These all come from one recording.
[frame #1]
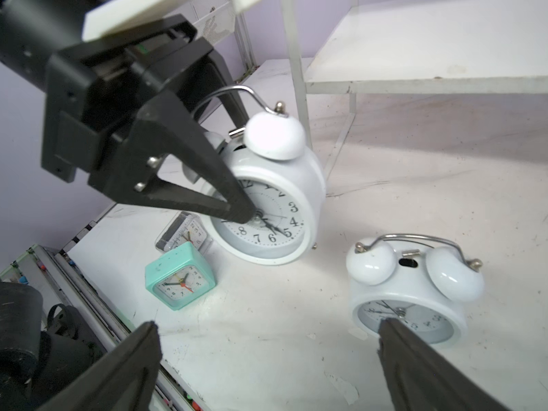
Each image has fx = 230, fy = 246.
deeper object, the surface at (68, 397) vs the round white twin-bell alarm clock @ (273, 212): round white twin-bell alarm clock @ (273, 212)
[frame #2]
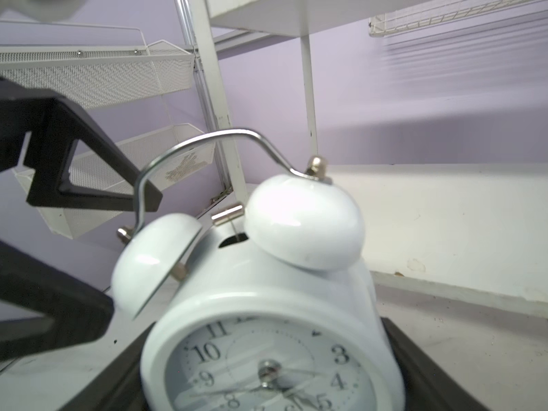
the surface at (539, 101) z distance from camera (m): 0.391
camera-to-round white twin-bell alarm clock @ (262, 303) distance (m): 0.055
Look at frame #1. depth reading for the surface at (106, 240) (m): 0.405
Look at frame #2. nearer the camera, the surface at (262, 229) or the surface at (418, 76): surface at (262, 229)
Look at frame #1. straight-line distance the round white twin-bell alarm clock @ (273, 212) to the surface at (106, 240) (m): 0.394
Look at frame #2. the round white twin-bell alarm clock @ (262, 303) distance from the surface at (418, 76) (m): 0.547
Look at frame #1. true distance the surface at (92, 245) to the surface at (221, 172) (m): 0.423
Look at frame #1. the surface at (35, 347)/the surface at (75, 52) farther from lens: surface at (35, 347)
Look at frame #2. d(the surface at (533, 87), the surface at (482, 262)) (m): 0.426
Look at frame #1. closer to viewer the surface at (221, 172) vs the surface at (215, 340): surface at (221, 172)
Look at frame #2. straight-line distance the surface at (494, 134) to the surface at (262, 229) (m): 0.568
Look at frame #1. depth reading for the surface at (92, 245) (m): 0.406
